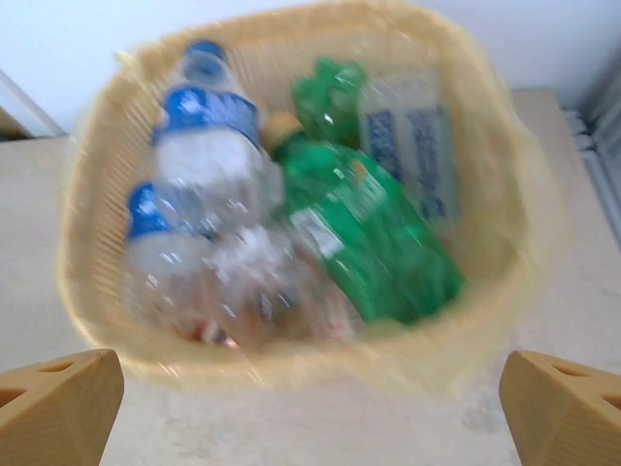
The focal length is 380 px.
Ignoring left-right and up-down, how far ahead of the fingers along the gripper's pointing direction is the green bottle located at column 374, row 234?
Along where the gripper points, the separation between its tips and the green bottle located at column 374, row 234 is 12.9 cm.
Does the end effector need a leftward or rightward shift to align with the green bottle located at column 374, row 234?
Relative to the end effector, the green bottle located at column 374, row 234 falls on the right.
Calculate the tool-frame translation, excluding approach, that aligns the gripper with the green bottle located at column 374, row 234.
The sideways and vertical offset from the gripper's axis to the green bottle located at column 374, row 234 is 3.6 cm right and 2.9 cm down.
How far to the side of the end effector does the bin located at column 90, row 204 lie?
Taken left-right from the claw, the bin located at column 90, row 204 is located 13.1 cm left.
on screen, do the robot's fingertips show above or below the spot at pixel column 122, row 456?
In the picture, the robot's fingertips are above the spot at pixel column 122, row 456.
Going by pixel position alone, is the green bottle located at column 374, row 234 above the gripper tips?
Yes.
